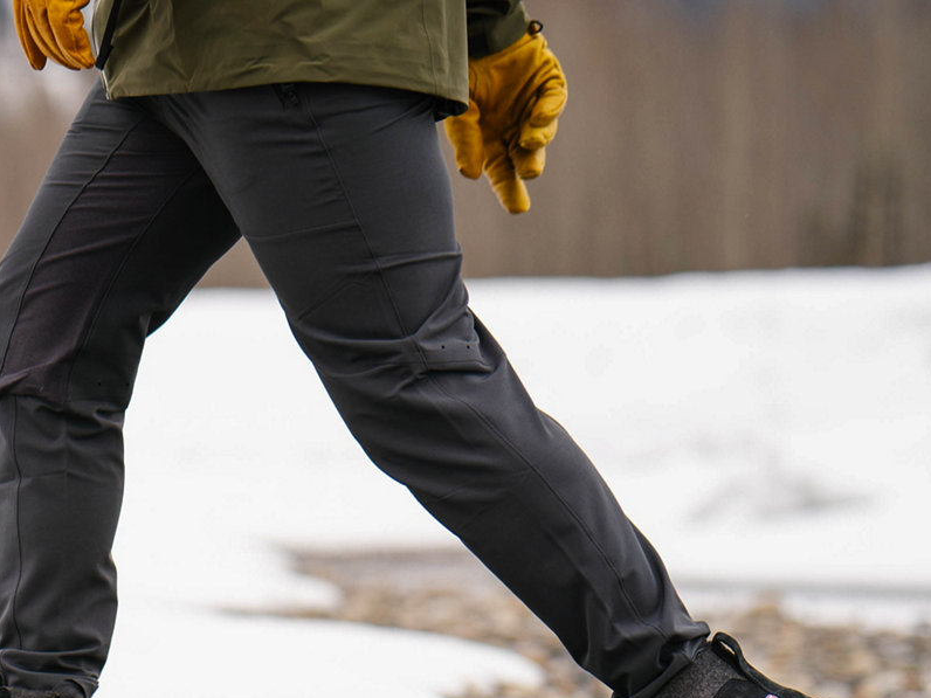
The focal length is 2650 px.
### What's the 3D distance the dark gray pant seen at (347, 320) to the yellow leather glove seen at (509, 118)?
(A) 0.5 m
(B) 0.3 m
(A)

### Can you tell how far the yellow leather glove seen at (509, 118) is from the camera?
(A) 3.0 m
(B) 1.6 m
(A)

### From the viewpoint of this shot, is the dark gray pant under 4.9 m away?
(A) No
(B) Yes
(B)

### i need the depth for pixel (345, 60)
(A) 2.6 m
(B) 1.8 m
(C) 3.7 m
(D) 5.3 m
(A)

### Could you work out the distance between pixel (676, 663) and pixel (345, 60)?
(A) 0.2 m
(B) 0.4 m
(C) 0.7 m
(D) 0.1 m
(C)

